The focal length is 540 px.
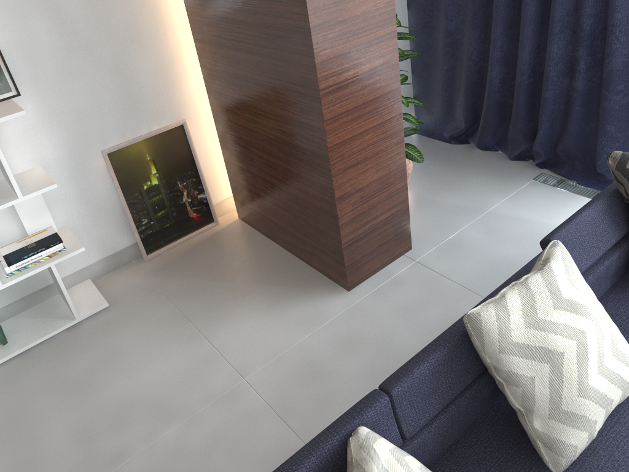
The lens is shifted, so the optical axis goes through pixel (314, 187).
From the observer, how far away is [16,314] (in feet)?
9.33

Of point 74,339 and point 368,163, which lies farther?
point 74,339

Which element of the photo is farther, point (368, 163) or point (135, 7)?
point (135, 7)

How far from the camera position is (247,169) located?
9.85 feet

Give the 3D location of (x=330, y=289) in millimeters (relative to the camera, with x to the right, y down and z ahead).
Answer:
(78, 508, 2697)

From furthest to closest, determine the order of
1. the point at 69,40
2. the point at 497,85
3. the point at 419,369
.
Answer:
the point at 497,85 → the point at 69,40 → the point at 419,369

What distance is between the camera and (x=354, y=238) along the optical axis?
2.57m

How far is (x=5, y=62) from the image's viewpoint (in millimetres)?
2437

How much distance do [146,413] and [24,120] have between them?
1477mm

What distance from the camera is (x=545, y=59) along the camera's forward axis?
126 inches

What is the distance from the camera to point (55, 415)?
7.40ft

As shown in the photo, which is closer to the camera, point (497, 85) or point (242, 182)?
point (242, 182)

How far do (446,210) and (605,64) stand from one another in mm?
1131

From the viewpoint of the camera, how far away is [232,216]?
11.3 feet

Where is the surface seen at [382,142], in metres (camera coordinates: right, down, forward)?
(0.31, -0.20, 2.49)

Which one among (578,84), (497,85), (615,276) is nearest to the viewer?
(615,276)

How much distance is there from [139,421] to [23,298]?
113cm

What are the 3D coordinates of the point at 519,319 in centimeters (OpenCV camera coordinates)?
(55, 36, 147)

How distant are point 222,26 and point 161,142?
826 millimetres

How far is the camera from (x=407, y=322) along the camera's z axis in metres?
2.43

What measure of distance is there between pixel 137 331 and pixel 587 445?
1.99m

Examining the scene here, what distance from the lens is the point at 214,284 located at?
9.42 ft

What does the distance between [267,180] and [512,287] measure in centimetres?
159
